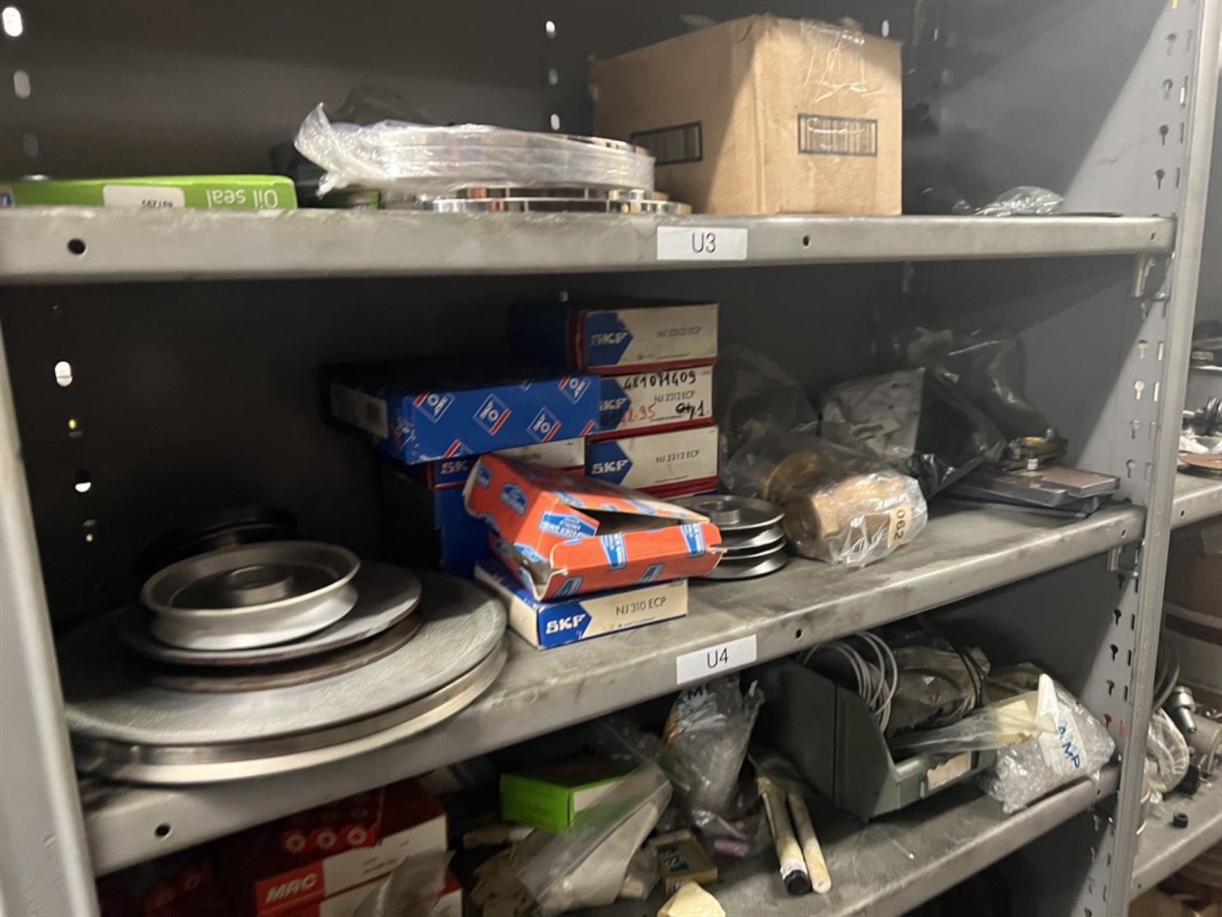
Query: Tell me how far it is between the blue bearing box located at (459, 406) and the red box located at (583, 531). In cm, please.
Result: 14.2
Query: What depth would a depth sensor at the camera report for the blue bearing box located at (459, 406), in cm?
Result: 101.0
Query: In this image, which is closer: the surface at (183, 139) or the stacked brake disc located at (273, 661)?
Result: stacked brake disc located at (273, 661)
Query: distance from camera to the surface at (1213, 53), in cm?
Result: 121.7
